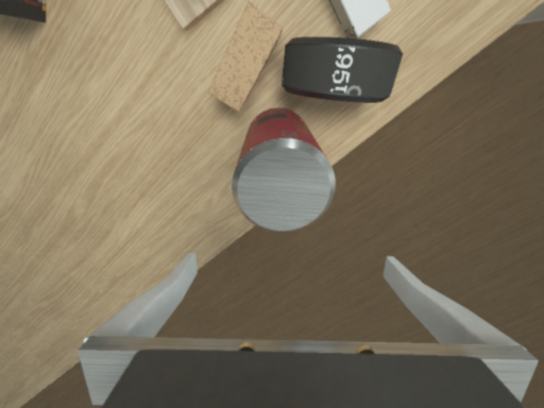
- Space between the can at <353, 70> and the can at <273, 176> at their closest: 18 millimeters
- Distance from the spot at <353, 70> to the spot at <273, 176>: 83 millimeters
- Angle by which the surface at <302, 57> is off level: 50 degrees
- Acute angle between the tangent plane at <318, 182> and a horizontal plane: 0 degrees
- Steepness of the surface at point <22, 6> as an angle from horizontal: 90 degrees
